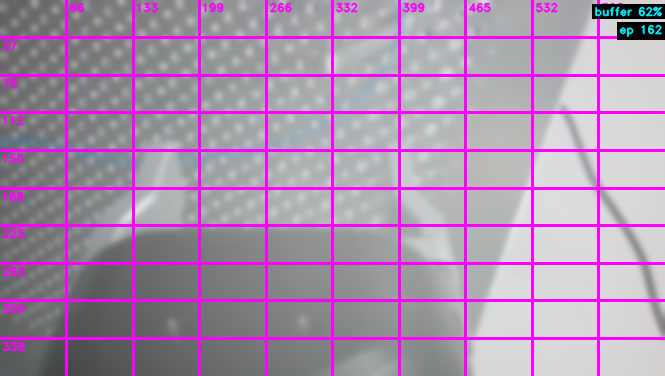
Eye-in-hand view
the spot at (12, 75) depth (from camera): 0.509 meters
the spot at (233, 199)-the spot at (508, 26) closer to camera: the spot at (508, 26)
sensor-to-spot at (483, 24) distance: 0.381 meters
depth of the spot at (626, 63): 0.370 meters
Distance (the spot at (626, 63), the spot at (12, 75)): 0.475 meters
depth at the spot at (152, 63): 0.463 meters
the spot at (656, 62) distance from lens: 0.365 meters
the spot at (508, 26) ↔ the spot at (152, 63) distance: 0.265 meters
